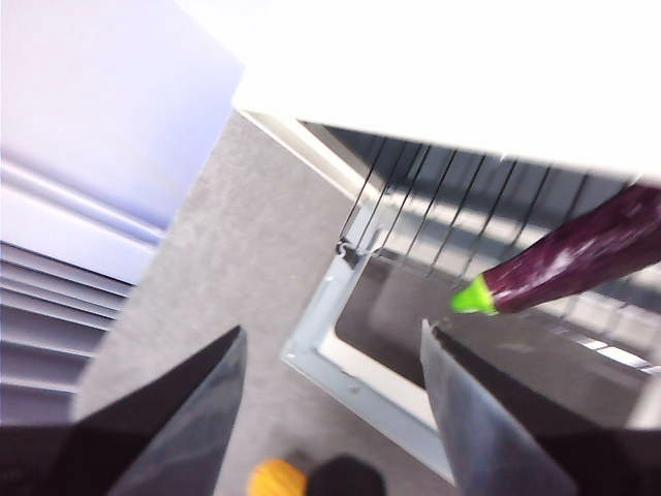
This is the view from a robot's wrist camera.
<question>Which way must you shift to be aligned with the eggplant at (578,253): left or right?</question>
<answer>Right.</answer>
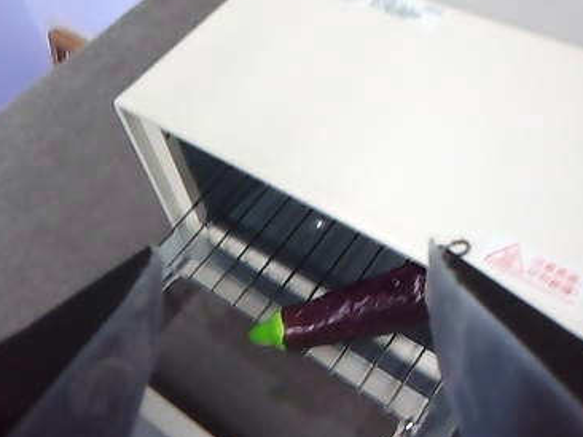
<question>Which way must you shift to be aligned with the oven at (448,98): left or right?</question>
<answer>Right.</answer>
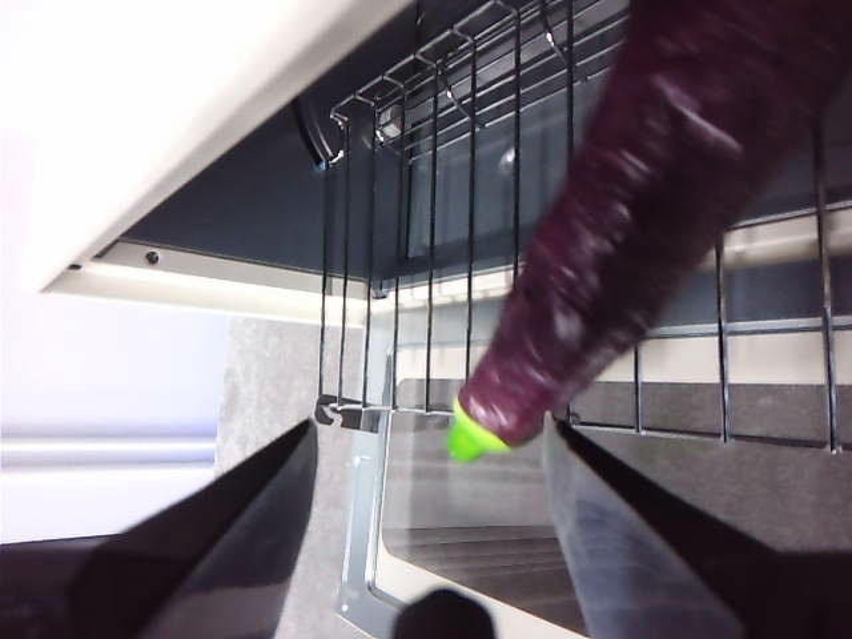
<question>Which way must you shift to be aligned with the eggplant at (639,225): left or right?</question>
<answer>Right.</answer>
